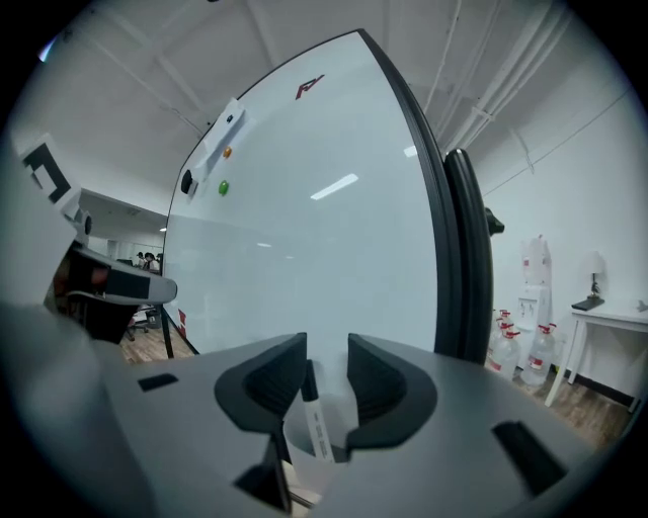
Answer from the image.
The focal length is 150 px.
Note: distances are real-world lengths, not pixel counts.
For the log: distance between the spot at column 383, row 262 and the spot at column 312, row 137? 0.187 meters.
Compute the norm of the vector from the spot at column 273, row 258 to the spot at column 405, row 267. 0.144 meters.
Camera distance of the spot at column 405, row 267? 0.114 meters.
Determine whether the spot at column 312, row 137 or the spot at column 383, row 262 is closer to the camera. The spot at column 383, row 262.
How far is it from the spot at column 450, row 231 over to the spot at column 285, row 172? 0.201 meters.
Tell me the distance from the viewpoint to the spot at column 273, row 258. 0.181 meters.
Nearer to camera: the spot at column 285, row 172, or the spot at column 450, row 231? The spot at column 450, row 231.
